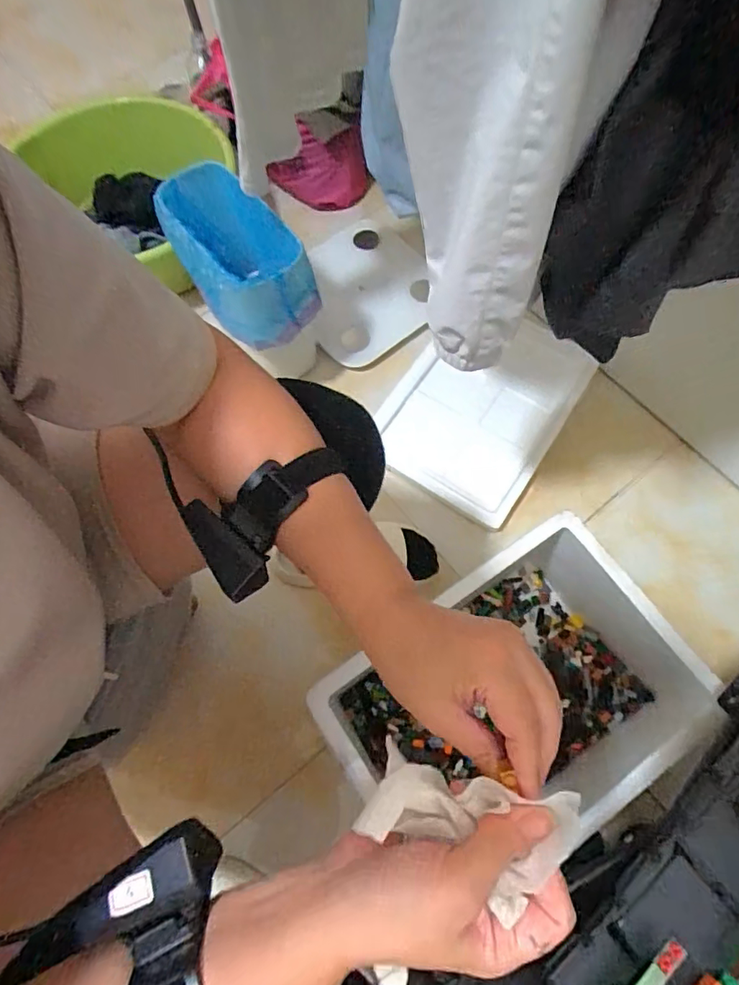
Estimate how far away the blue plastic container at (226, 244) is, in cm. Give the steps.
Edges: (188, 168), (292, 340)
True size ~ 32.0 cm
Size in pixels = sqrt((292 - 188)**2 + (340 - 168)**2) = 201 px
Focal length ~ 520 px
Distance from the camera = focal length * true size / size in pixels = 520 * 32.0 / 201 = 82.8 cm
